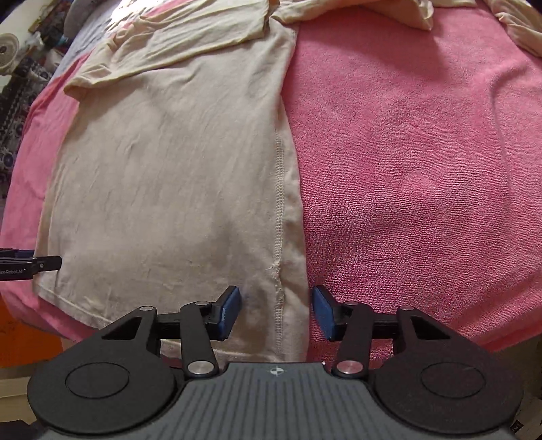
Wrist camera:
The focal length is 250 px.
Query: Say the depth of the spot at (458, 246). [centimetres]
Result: Approx. 13.6 centimetres
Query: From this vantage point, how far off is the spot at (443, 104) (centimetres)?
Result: Approx. 15.6 centimetres
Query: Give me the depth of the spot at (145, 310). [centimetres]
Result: Approx. 8.5 centimetres
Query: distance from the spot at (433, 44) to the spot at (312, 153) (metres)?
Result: Approx. 0.192 metres
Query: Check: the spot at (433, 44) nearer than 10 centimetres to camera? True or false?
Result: False
